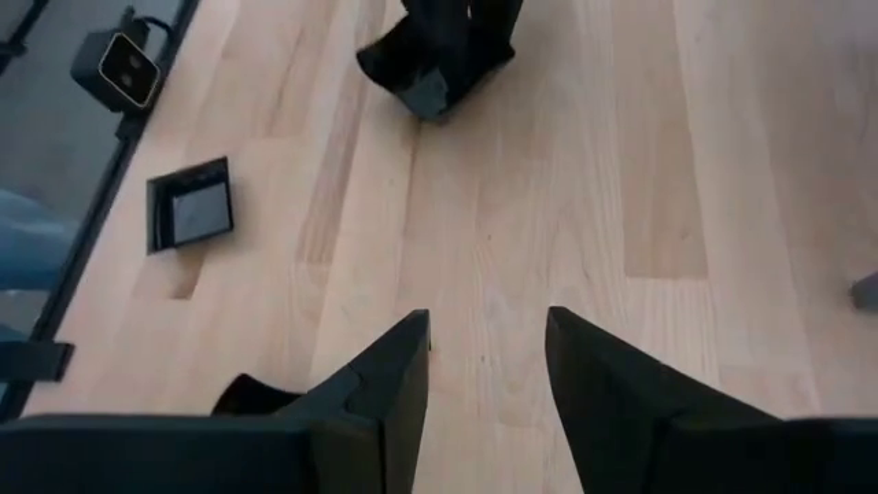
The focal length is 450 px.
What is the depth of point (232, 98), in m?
0.363
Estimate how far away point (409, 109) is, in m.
0.318
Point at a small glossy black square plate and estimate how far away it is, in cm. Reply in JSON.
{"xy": [190, 192], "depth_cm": 31.9}
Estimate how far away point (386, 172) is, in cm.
31.7
